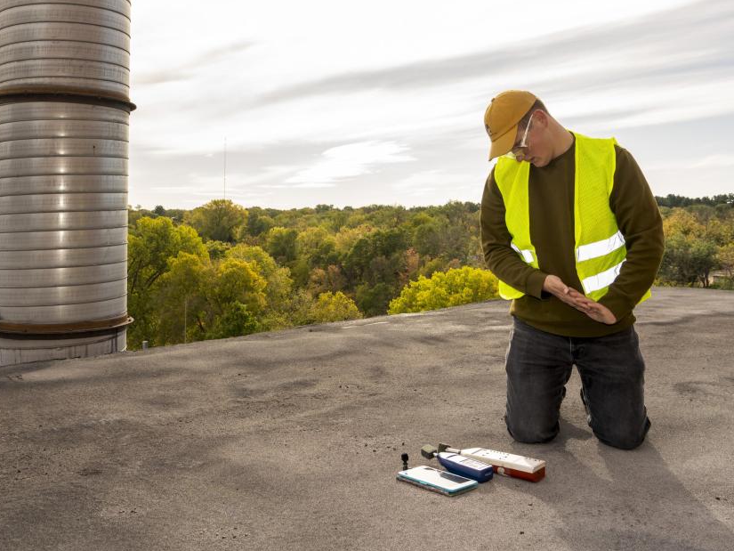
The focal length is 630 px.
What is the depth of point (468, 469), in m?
3.822
